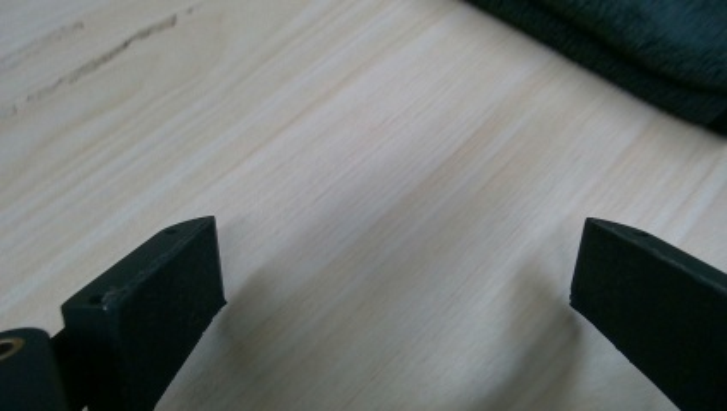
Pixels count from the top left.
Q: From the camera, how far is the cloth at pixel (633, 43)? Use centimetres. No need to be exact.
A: 12cm
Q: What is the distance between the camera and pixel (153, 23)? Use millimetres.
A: 150mm
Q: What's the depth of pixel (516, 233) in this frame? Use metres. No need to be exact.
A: 0.11m
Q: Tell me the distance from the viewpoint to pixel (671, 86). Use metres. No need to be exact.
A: 0.12m
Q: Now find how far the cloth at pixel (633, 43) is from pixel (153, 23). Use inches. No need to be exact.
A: 7in
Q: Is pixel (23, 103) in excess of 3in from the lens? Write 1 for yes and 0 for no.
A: 1
